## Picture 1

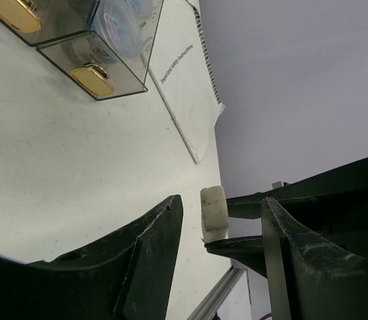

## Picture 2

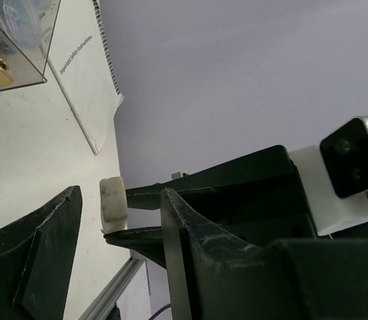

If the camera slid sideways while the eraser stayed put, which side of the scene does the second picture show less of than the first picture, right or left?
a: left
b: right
a
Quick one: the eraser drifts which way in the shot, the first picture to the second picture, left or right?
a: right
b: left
b
